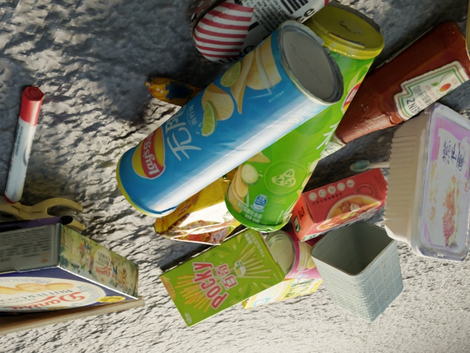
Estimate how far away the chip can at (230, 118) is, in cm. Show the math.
Opposite edges: (119, 189), (327, 52)
True span parallel to the image plane ≈ 20.6 cm
Apparent span = √((327 - 119)² + (189 - 52)²) = 249 px
Focal length ≈ 590 px
Depth = focal length · true span / apparent span = 590 · 20.6 / 249 = 48.8 cm
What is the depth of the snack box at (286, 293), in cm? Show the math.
Opposite edges: (242, 302), (321, 283)
True span parallel to the image plane ≈ 13.7 cm
Apparent span = √((321 - 242)² + (302 - 283)²) = 81 px
Depth = focal length · true span / apparent span = 590 · 13.7 / 81 = 99.8 cm
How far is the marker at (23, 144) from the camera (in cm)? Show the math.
Opposite edges: (34, 86), (9, 201)
True span parallel to the image plane ≈ 10.3 cm
Apparent span = √((34 - 9)² + (201 - 86)²) = 118 px
Depth = focal length · true span / apparent span = 590 · 10.3 / 118 = 51.5 cm
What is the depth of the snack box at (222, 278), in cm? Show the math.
Opposite edges: (174, 304), (271, 253)
True span parallel to the image plane ≈ 15.1 cm
Apparent span = √((271 - 174)² + (304 - 253)²) = 110 px
Depth = focal length · true span / apparent span = 590 · 15.1 / 110 = 81.0 cm
